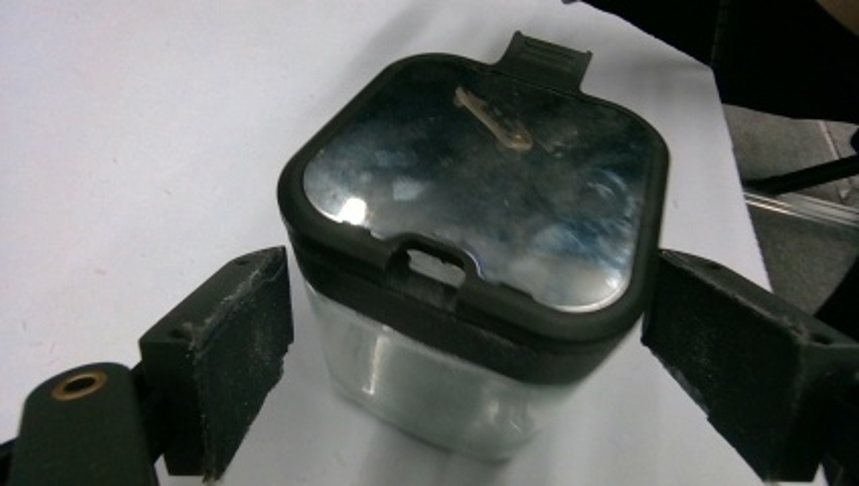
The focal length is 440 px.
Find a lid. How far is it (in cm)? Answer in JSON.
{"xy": [475, 167], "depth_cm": 10.0}
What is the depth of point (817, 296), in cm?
100.1
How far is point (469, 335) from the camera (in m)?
0.083
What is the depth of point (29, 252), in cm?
17.7
